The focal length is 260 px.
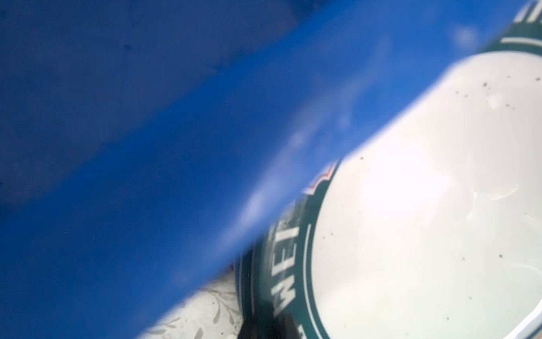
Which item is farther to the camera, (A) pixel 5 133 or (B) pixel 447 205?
(B) pixel 447 205

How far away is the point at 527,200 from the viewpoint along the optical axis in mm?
114

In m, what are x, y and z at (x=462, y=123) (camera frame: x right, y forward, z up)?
(0.072, 0.099, 0.016)

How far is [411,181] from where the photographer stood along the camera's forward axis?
0.10m

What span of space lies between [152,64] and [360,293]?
0.396 feet

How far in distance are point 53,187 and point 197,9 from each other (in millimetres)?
83

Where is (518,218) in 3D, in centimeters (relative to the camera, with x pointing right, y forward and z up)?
(11.1, 11.7, -2.1)

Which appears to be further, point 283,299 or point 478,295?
point 478,295

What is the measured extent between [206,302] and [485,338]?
0.463 feet

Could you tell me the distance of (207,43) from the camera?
4.14 inches

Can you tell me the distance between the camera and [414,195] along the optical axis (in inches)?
4.03

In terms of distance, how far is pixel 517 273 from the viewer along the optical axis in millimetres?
125

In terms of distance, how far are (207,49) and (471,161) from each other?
11.4 centimetres

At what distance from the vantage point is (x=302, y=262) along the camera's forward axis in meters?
0.10

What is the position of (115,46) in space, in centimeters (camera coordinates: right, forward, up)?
(-5.7, 9.5, 4.2)

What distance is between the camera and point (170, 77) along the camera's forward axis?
0.10m

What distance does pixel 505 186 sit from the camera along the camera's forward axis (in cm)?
11.0

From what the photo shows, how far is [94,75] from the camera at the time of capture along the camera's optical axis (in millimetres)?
93

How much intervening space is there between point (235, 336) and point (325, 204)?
0.09m

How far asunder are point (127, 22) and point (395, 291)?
0.15 m

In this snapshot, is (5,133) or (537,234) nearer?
(5,133)
